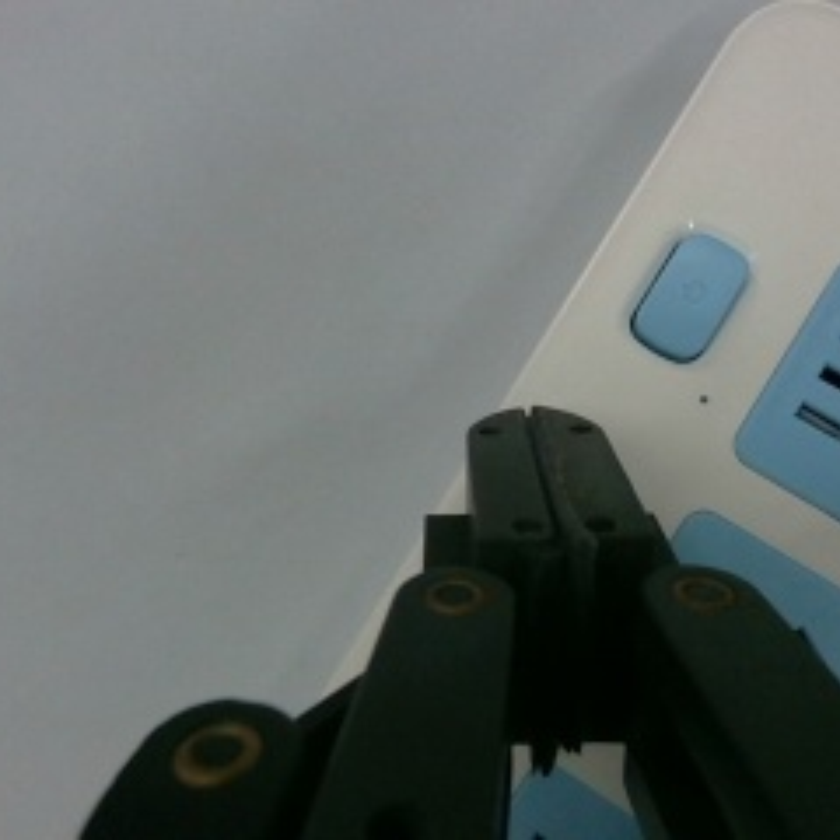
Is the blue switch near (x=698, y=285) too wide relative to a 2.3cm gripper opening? no
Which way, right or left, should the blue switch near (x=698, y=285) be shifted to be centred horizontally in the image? left
